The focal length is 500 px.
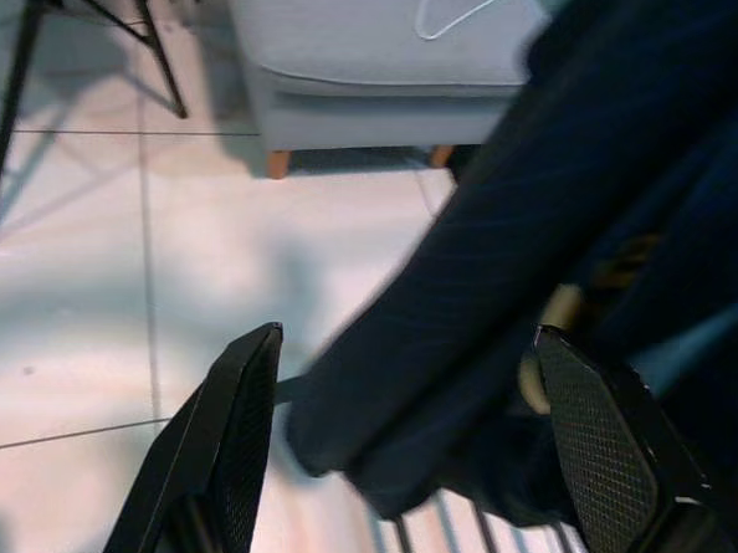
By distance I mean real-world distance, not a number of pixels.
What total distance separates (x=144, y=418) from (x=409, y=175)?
2.054 feet

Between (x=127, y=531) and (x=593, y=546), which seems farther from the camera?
(x=593, y=546)

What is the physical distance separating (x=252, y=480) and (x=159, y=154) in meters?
0.881

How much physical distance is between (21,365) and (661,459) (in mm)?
787

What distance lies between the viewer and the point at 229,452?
7.5 centimetres

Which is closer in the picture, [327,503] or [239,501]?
[239,501]

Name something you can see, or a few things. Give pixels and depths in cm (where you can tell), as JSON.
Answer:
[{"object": "navy hem", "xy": [460, 347]}, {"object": "grey footstool", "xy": [374, 47], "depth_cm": 66.5}]

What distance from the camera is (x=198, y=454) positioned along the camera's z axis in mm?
71

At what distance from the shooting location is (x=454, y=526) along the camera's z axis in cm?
69.1

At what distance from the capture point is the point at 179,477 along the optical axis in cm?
6.7

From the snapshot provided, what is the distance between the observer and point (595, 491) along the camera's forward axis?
8.6cm

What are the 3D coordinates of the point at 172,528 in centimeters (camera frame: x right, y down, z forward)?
(-2.5, 3.2, 6.4)

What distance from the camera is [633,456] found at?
7.5 centimetres

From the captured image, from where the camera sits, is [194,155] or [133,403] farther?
[194,155]

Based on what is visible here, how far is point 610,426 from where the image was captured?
0.265 ft

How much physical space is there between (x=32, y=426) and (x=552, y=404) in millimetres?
725

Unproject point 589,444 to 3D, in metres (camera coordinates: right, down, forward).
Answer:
(0.038, 0.029, 0.088)

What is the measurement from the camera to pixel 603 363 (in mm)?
90
